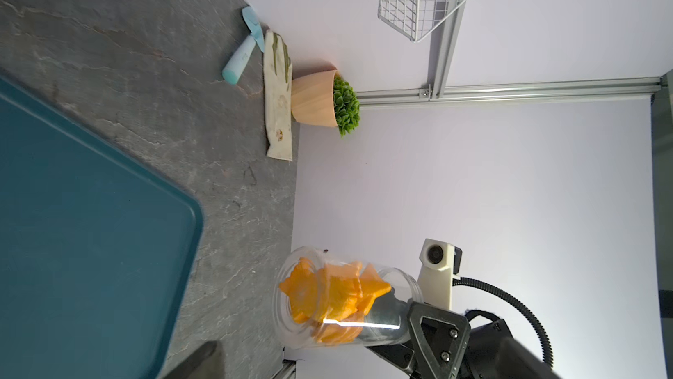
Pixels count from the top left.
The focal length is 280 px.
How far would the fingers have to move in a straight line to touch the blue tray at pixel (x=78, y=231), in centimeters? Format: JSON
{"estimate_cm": 29.0}

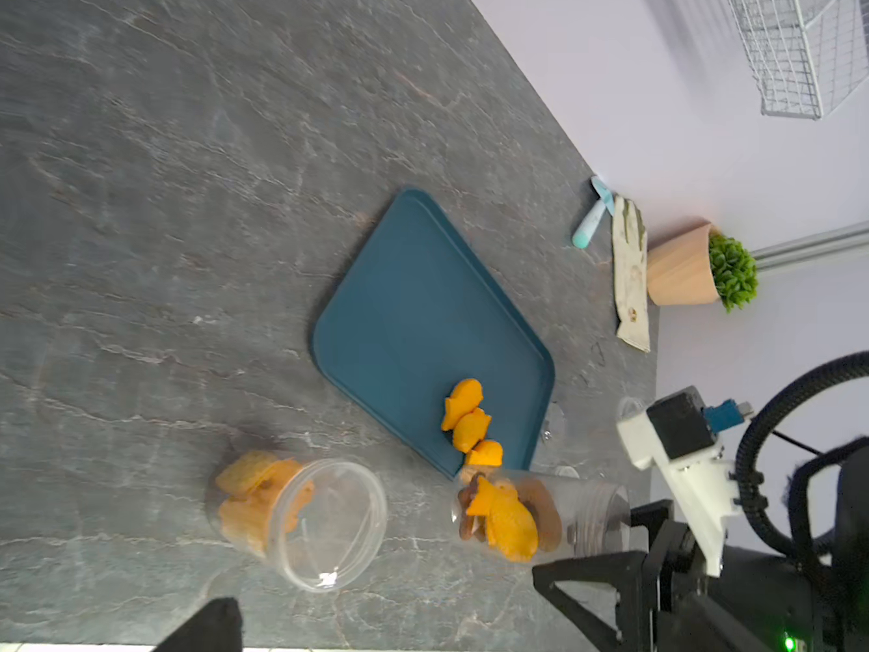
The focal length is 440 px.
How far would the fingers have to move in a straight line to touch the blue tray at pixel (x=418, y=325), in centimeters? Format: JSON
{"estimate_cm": 35.7}

